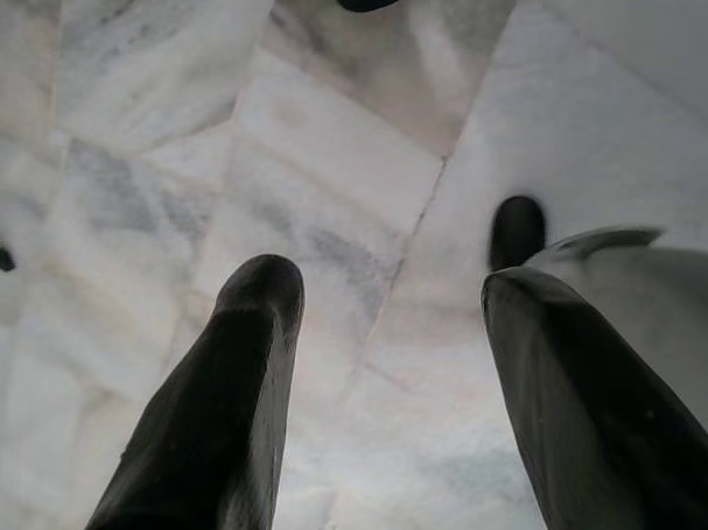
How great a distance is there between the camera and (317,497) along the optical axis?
0.72 meters

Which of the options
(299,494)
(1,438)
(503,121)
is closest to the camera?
(503,121)

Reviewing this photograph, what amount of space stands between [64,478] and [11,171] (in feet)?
1.77

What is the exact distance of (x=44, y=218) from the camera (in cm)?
78.6

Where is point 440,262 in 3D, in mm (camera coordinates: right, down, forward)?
(117, -2, 638)

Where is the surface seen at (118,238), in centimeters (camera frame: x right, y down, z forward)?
(-37.2, -4.2, 75.0)

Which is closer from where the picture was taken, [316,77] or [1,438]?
[316,77]

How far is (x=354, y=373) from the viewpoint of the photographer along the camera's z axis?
684 millimetres

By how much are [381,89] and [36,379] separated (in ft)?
2.51

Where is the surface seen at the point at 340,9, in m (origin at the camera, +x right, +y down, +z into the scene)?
(-0.019, -0.346, 0.635)

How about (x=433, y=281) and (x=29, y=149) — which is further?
(x=29, y=149)

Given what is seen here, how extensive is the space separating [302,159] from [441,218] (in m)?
0.21

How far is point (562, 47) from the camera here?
1.910 ft

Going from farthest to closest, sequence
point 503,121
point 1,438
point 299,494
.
1. point 1,438
2. point 299,494
3. point 503,121

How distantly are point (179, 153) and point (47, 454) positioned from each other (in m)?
0.59

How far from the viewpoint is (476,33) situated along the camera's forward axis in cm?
60.2

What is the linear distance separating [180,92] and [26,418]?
638mm

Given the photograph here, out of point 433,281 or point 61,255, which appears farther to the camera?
point 61,255

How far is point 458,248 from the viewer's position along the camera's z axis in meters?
0.63

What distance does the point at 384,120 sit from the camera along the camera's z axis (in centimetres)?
63.6

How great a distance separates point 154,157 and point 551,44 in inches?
22.74

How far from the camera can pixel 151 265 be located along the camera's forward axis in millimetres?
740

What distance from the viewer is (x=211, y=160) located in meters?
0.70
